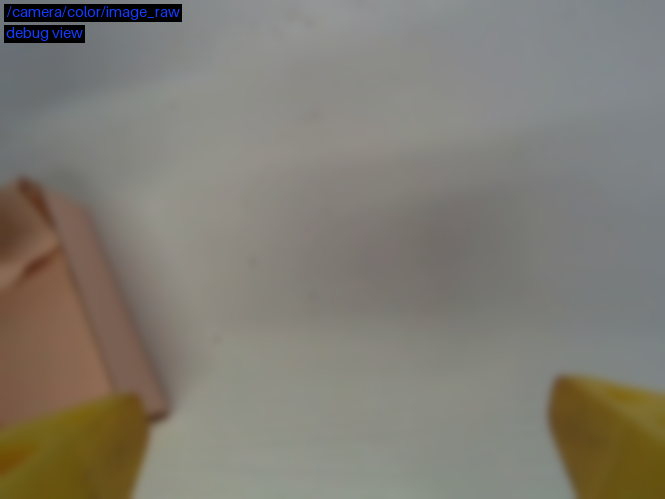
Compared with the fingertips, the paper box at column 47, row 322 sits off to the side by eighteen centimetres left.
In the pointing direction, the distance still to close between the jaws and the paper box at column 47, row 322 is thirteen centimetres.
